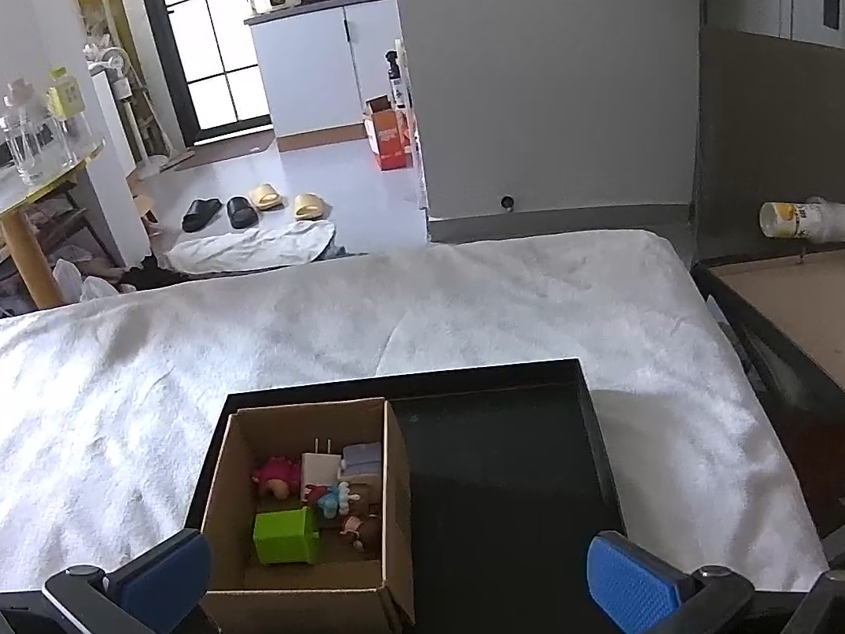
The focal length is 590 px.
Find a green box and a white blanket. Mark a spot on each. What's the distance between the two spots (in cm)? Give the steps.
Green box: pixel (286, 536), depth: about 46.6 cm
White blanket: pixel (42, 444), depth: about 70.0 cm
Offset in the image plane: about 39.8 cm
Depth offset = 70.0 - 46.6 = 23.4 cm
Total distance = sqrt(offset in the image plane^2 + depth offset^2) = sqrt(39.8^2 + 23.4^2) = 46.2 cm
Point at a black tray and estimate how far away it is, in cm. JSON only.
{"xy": [514, 494], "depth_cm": 52.0}
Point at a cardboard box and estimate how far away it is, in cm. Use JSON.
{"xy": [356, 597], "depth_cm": 37.5}
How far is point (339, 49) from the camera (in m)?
2.414
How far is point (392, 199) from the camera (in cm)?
210.3
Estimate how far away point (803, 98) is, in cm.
71.4
